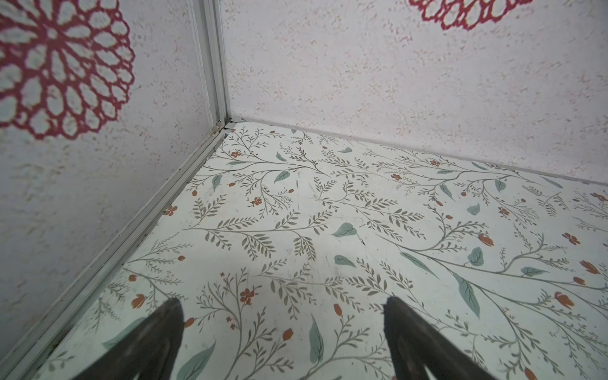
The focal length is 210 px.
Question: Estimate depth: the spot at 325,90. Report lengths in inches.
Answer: around 16.1 in

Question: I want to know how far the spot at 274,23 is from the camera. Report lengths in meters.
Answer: around 0.365 m

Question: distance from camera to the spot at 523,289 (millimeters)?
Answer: around 215 mm

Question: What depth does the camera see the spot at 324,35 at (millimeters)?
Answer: around 359 mm

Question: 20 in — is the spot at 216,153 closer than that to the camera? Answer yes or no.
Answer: yes

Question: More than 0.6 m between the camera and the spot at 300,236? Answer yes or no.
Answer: no

